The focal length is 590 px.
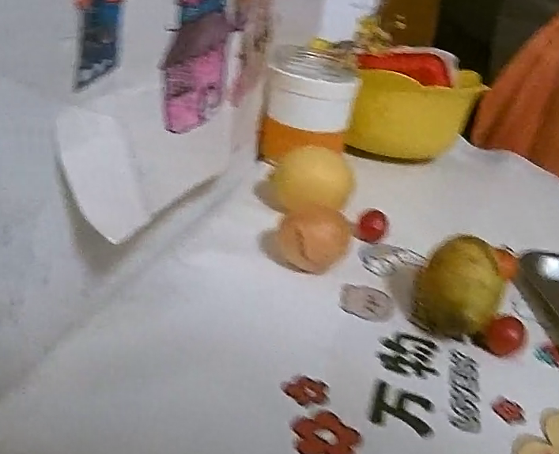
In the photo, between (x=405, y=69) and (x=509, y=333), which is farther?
(x=405, y=69)

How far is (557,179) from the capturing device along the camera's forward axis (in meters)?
0.72

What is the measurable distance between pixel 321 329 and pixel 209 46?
0.614 feet

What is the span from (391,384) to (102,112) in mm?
197

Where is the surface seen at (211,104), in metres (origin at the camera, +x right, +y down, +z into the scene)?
(-0.043, -0.082, 0.383)

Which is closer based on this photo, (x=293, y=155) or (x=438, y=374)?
(x=438, y=374)

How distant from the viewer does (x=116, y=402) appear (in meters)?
0.24

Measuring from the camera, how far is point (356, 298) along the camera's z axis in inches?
14.23

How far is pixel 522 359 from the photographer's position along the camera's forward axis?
1.075 feet

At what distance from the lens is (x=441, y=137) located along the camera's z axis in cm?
61.8

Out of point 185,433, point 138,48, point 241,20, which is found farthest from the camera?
point 241,20

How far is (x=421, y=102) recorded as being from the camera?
570 mm

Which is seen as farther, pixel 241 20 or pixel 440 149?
pixel 440 149

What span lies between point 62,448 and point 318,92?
39.0 cm

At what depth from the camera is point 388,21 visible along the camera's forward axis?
29.42 inches

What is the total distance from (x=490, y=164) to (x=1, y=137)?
62.3cm

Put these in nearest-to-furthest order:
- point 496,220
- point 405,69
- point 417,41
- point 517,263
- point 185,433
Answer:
point 185,433
point 517,263
point 496,220
point 405,69
point 417,41

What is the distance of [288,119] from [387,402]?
0.32 metres

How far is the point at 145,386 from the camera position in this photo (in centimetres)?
25.3

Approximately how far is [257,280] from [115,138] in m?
0.13

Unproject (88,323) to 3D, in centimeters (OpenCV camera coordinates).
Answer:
(-9.8, 4.8, 28.6)

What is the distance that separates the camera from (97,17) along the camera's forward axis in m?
0.25

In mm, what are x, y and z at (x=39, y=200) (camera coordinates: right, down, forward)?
(-104, -14, 241)
